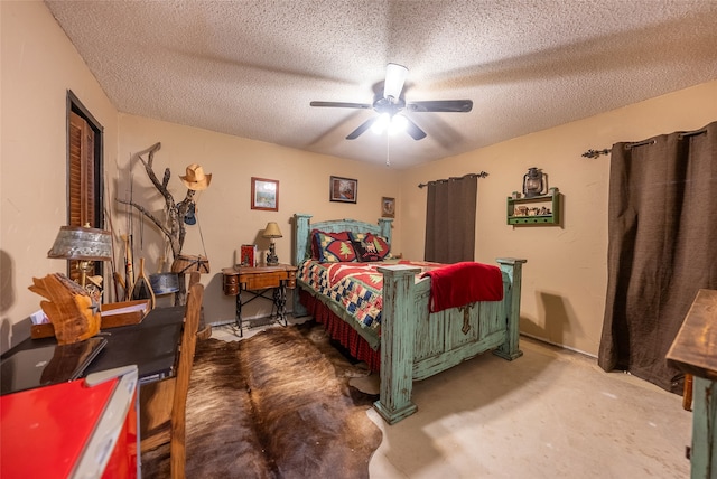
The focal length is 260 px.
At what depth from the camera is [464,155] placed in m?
3.57

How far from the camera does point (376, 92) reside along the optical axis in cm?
206

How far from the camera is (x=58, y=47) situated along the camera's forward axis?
1421 millimetres

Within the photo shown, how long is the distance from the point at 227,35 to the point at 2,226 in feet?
4.57

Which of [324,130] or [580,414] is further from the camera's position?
[324,130]

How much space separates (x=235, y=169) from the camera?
3.12m

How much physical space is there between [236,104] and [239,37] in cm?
89

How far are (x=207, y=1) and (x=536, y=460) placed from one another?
284cm

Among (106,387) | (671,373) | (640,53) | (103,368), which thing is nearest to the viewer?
(106,387)

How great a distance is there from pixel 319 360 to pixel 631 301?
2.62 metres

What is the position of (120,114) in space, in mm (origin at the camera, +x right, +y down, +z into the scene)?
(-2287, -1200, 2535)

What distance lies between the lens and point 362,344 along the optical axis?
2141mm

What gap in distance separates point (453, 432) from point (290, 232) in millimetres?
2758

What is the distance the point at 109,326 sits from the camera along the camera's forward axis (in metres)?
1.24

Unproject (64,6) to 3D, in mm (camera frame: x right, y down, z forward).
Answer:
(-1470, -1168, 1319)

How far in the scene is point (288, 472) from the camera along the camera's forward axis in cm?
127

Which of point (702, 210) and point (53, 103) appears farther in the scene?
point (702, 210)

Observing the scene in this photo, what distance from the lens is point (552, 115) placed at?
2.46m

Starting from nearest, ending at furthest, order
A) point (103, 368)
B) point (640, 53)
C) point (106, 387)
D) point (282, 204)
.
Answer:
point (106, 387) → point (103, 368) → point (640, 53) → point (282, 204)

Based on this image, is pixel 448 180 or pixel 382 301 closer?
pixel 382 301

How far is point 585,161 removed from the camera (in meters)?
2.49

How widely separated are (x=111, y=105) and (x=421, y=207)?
3.74 metres

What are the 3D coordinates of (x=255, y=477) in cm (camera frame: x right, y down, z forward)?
(-48, 112, 124)
